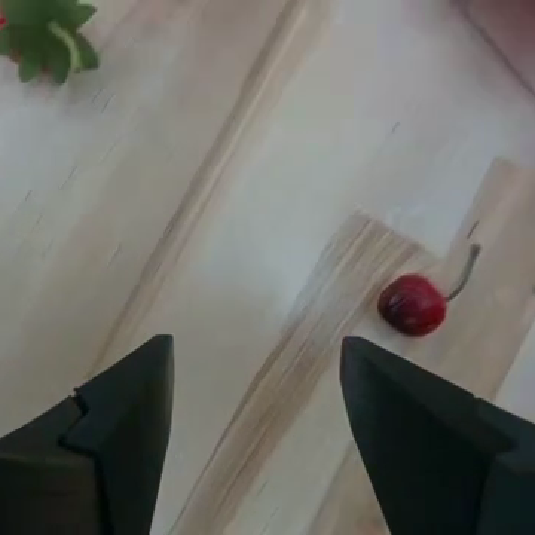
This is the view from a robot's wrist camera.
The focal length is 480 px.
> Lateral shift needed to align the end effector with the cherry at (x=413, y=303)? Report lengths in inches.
2.4 in to the right.
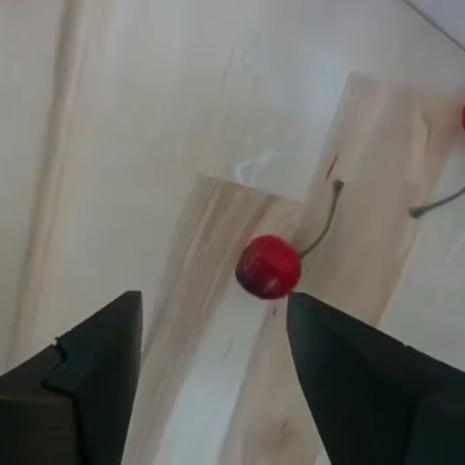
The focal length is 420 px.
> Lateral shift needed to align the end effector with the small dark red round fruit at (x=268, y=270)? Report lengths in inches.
0.8 in to the right.
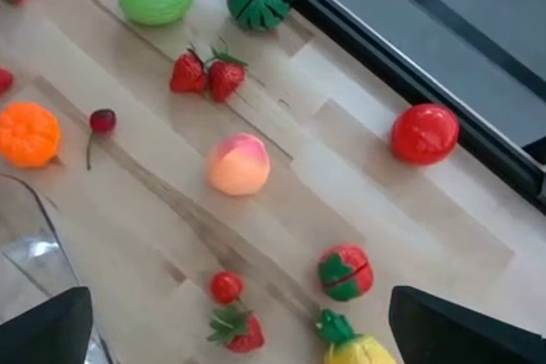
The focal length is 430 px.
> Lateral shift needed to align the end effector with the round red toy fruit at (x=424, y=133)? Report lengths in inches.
6.8 in to the right.
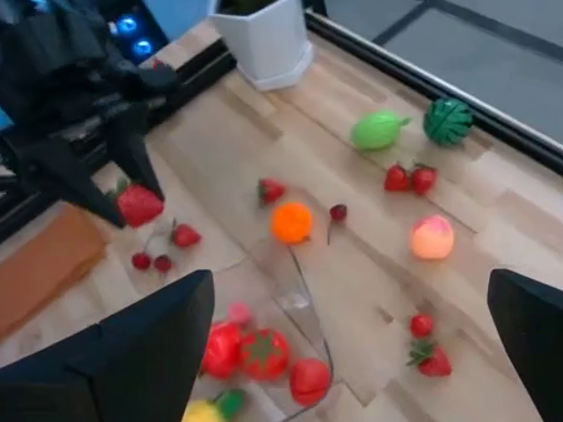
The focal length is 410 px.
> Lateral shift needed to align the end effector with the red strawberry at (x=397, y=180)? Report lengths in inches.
3.2 in to the right.
